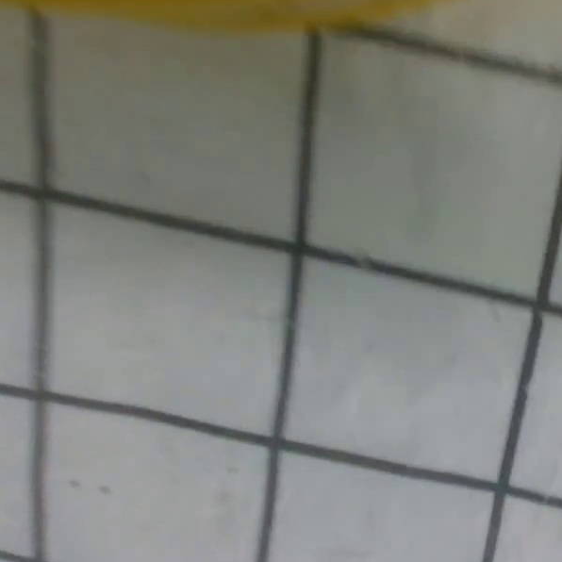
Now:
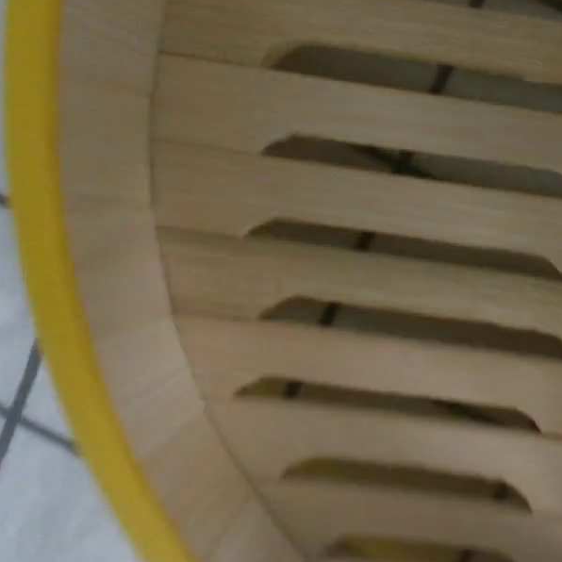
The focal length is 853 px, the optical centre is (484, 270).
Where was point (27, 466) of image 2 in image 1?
out of view
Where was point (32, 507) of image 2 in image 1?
out of view
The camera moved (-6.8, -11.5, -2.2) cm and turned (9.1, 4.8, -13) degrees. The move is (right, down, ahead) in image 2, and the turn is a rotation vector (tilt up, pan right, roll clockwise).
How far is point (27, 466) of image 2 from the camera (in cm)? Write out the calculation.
In image 1: out of view, so can't triangulate
Depth ≈ 17.9 cm
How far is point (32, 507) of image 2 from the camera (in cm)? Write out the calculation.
In image 1: out of view, so can't triangulate
Depth ≈ 18.0 cm
